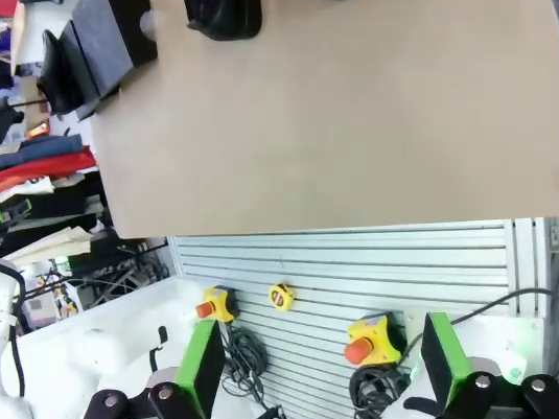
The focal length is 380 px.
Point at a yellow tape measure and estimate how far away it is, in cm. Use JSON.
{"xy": [280, 295], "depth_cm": 82.0}
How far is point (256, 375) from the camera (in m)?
0.974
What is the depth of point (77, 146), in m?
1.700
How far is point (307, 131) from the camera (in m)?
0.500
